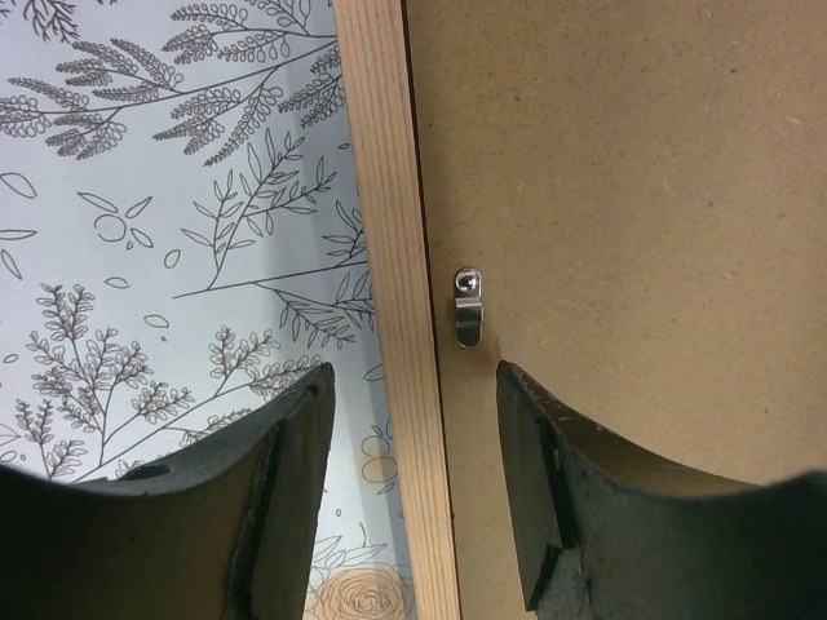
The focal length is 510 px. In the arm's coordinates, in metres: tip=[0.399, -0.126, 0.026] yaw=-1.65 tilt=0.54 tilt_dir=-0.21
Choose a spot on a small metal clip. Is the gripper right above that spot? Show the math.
Small metal clip: at (467, 280)
Going straight down, the gripper lands at: (414, 378)
Error right in the image ≈ 0.016 m
Error up in the image ≈ 0.027 m
Image right, in the arm's axes = (cos(yaw), sin(yaw)) = (cos(-1.65), sin(-1.65)) = (-0.079, -0.997)
Image up, in the arm's axes = (-sin(yaw), cos(yaw)) = (0.997, -0.079)
Move = error right × image right + error up × image up = 0.016 × (-0.079, -0.997) + 0.027 × (0.997, -0.079) = (0.026, -0.018) m
Target = tip + move = (0.399, -0.126) + (0.026, -0.018) = (0.425, -0.144) m
Length of the move = √(0.026² + (-0.018)²) = 0.032 m
Lined up (within 0.02 m)? 0.032 ≥ 0.02, so no
